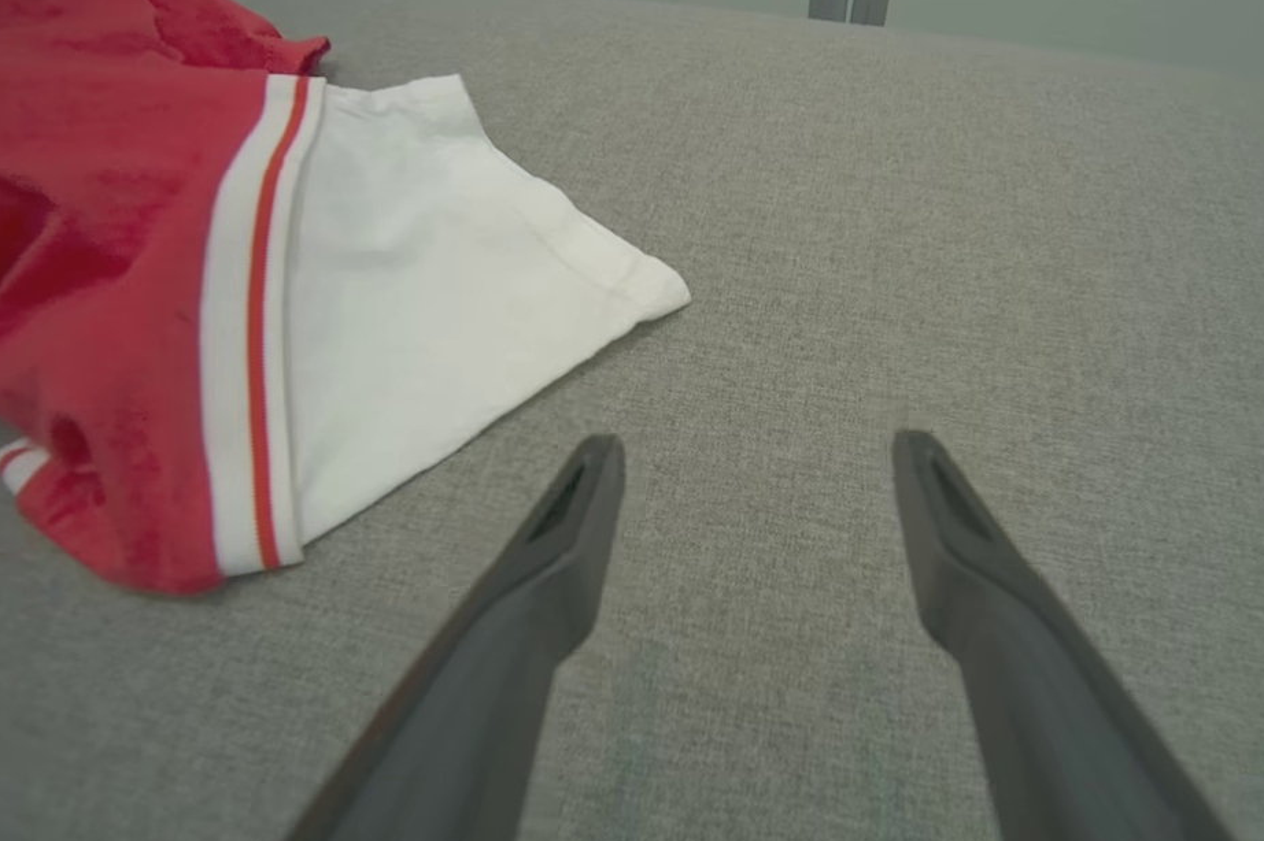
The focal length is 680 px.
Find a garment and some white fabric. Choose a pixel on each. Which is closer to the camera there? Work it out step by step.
Garment: at (218, 260), depth ≈ 17.1 cm
White fabric: at (462, 285), depth ≈ 20.7 cm
Comparison: 17.1 < 20.7
Closer to the camera: garment
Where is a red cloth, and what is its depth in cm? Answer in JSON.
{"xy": [66, 76], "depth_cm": 18.9}
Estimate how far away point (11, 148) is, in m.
0.167
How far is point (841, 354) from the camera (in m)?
0.199
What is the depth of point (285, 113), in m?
0.207
